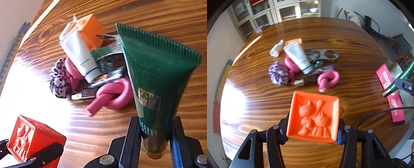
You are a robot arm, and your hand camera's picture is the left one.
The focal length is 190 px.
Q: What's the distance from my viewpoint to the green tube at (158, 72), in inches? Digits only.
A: 2.4
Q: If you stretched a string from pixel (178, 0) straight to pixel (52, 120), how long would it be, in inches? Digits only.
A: 13.2
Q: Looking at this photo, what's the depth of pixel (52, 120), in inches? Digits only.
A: 15.0
